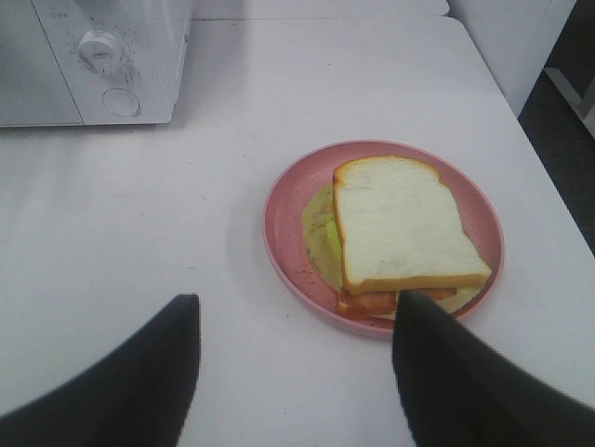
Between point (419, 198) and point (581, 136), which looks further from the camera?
point (581, 136)

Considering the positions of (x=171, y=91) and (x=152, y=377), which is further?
(x=171, y=91)

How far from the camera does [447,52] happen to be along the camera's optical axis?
636 millimetres

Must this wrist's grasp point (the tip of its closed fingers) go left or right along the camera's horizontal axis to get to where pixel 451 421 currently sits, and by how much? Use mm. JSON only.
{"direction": "right", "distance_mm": 28}

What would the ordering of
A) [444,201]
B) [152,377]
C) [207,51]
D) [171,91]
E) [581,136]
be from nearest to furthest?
[152,377]
[444,201]
[171,91]
[207,51]
[581,136]

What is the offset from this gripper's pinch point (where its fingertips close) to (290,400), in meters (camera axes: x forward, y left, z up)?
(0.219, 0.005, -0.110)

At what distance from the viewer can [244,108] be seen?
1.810 ft

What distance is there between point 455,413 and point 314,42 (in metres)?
0.619

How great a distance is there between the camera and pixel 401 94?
0.575 metres

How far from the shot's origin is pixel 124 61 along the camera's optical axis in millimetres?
444

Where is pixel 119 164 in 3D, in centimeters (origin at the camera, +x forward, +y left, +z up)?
(48.9, 18.6, 4.3)

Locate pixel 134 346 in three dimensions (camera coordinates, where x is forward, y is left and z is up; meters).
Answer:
(0.089, 0.031, -0.027)

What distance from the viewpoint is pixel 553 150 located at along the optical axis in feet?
4.963

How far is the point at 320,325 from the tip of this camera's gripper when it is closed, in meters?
0.265

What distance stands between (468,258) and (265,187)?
0.679 ft

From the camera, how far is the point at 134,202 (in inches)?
17.97

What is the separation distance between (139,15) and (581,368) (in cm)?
46.4

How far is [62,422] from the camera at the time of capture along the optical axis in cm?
6.5

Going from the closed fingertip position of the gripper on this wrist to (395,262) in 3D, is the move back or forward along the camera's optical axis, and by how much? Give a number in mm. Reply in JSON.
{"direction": "forward", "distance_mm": 233}

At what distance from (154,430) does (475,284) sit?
318 millimetres

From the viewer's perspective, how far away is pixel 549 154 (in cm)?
150.3

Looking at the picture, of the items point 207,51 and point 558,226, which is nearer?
point 558,226

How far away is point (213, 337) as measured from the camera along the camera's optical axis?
14.53 inches

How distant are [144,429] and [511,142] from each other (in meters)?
0.529

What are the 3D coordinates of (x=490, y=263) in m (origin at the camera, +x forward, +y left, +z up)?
(0.389, -0.161, -0.048)

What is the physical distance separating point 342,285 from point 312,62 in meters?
0.358

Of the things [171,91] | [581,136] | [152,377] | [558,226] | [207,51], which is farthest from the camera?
[581,136]
